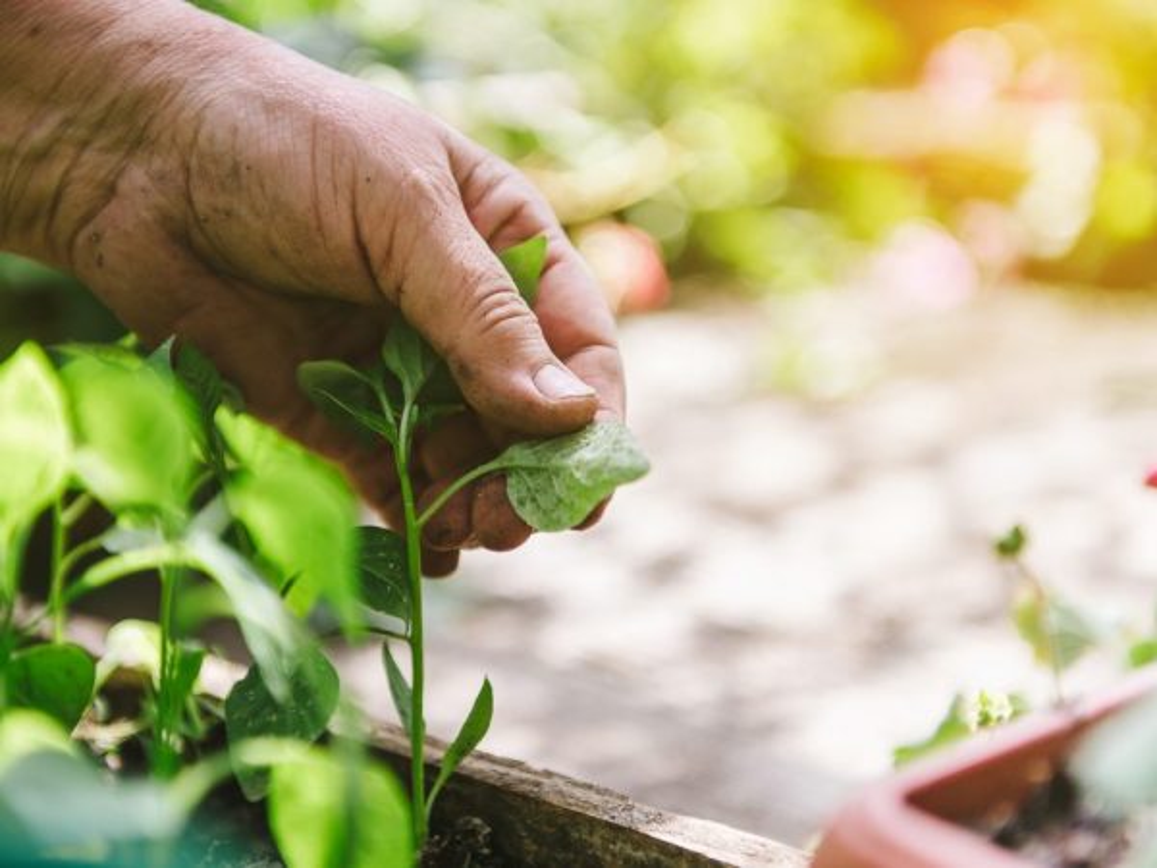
From the viewpoint of this photo, the plant stem seen at <417, 629> is 67.8cm away.
The depth of the green leaf seen at <295, 515> is 54.4cm.
When the green seedling seen at <531, 492> and the spot at pixel <174, 58> are compared by distance to the camera, the closer is the green seedling seen at <531, 492>.
